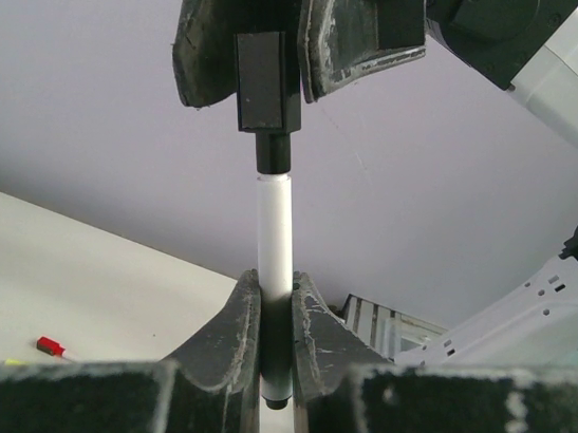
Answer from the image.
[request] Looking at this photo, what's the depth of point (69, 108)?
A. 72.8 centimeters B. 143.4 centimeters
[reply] A
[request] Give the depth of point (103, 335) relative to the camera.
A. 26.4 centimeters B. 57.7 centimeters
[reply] B
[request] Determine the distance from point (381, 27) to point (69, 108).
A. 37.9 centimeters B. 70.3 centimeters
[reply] B
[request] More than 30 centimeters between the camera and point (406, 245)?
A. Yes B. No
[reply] A
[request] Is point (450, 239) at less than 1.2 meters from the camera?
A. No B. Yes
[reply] B
